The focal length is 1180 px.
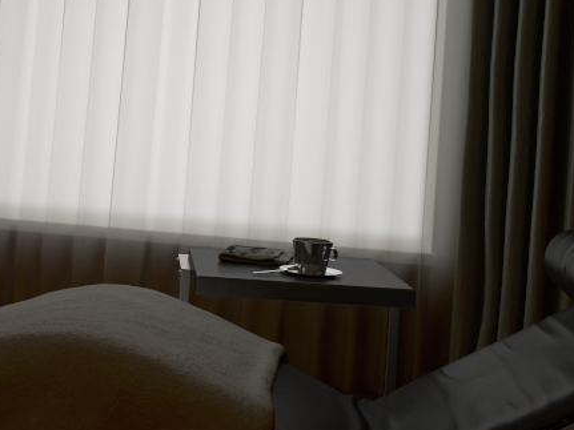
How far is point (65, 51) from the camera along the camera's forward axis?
3.74 metres

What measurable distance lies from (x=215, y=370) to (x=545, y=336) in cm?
68

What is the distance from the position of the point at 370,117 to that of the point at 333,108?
121mm

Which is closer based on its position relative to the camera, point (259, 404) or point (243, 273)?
point (259, 404)

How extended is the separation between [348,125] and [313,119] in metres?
0.11

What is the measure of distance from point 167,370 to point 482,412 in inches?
21.4

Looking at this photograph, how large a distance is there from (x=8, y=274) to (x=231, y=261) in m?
1.20

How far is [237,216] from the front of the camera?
380 cm

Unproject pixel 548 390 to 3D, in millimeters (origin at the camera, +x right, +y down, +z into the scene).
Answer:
(427, 283, 2026)

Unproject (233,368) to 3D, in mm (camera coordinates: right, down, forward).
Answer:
(-96, 268, 2153)

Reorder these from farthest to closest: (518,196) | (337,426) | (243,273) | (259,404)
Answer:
(518,196), (243,273), (337,426), (259,404)

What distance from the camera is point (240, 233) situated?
12.5 feet

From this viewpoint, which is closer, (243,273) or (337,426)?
(337,426)

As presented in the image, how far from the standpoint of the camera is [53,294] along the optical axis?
8.03ft

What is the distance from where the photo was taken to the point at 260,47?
12.3 feet

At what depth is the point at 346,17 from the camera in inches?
146

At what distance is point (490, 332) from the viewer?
11.8 ft

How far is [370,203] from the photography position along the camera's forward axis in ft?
12.3

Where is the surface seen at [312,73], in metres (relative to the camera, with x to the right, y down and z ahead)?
(0.08, -0.45, 3.75)

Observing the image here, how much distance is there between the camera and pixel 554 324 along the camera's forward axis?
7.89 feet

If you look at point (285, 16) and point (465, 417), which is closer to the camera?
point (465, 417)

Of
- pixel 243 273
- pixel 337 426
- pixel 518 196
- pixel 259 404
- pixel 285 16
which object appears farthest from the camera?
pixel 285 16

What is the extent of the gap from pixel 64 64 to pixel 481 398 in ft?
6.73
